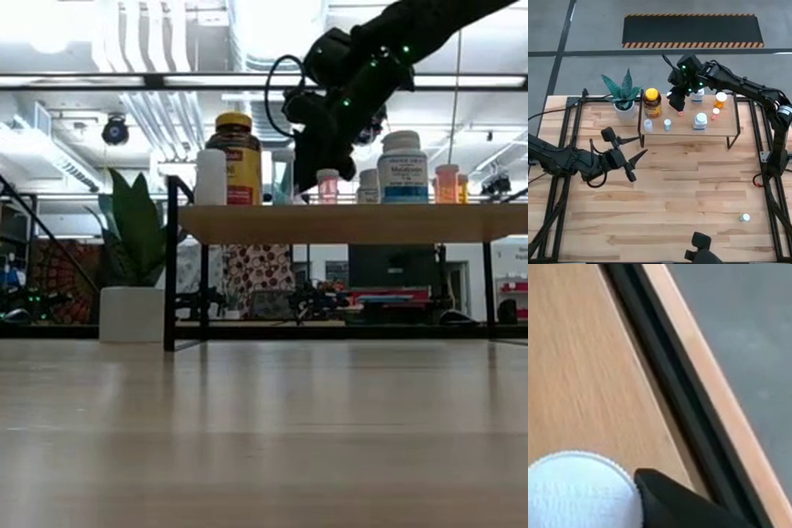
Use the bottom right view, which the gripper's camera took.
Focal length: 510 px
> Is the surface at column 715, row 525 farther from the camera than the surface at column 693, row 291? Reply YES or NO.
NO
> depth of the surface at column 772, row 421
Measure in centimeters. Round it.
128 cm or so.
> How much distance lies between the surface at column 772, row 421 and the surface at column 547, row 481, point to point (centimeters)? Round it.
Somewhere around 122 cm.
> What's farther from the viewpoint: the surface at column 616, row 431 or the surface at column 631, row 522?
The surface at column 616, row 431 is further away.
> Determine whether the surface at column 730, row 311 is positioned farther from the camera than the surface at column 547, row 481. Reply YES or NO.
YES
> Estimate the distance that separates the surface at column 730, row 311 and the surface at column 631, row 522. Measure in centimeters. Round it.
Looks like 131 cm.
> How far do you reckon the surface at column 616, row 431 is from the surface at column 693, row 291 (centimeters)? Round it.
It's about 124 cm.
